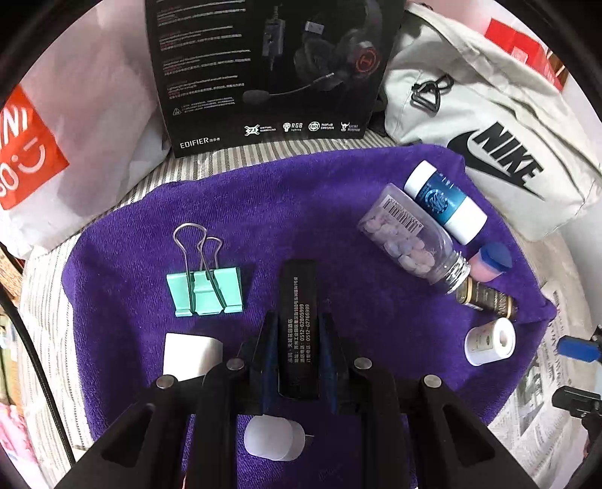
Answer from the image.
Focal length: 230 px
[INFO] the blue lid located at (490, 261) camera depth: 13 cm
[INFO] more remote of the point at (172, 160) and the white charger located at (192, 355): the point at (172, 160)
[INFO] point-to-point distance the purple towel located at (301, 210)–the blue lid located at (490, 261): 15 cm
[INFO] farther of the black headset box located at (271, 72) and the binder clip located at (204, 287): the black headset box
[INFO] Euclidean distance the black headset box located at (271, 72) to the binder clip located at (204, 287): 17 cm
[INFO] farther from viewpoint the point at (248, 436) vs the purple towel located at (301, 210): the purple towel located at (301, 210)
